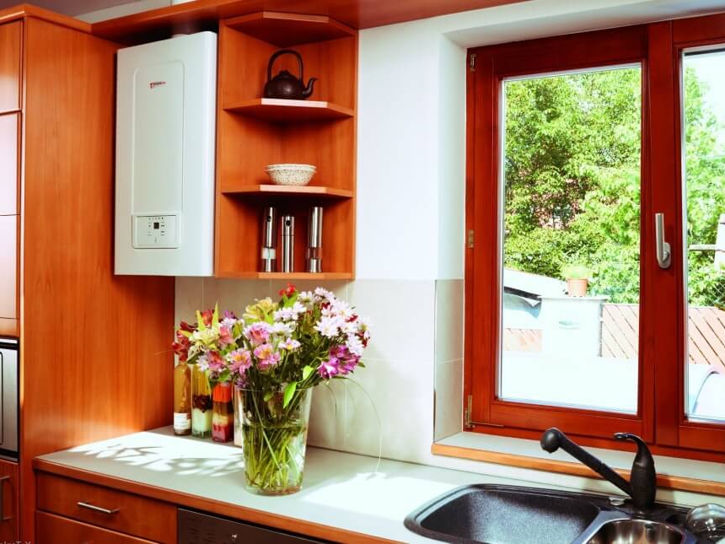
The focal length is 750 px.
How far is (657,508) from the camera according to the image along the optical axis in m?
1.76

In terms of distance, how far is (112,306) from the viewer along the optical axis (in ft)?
7.94

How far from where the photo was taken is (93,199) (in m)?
2.36

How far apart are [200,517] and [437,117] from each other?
1255mm

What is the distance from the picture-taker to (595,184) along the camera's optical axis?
7.02 ft

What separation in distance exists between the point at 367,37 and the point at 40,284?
122 centimetres

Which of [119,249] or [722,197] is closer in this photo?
[722,197]

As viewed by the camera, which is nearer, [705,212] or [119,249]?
[705,212]

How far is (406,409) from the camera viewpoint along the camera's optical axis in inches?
86.6

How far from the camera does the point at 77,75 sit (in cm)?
231

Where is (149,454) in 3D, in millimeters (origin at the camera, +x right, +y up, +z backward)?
(-632, -541, -2233)

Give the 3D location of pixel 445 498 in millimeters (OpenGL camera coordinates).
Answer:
(205, -559, -1858)

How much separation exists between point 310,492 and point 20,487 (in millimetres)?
905

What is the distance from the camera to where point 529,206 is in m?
2.24

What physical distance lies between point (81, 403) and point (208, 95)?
102 cm

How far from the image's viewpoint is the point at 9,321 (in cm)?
220

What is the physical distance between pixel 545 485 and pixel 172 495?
3.14 ft

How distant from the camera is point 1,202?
87.4 inches

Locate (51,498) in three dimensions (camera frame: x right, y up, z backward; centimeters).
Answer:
(-89, -65, -216)

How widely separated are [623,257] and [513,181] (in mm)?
398
